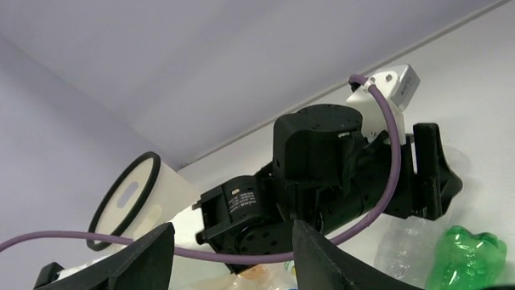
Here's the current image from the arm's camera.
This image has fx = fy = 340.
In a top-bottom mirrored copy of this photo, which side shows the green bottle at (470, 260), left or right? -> Right
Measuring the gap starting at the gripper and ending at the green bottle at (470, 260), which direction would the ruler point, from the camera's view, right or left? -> Right
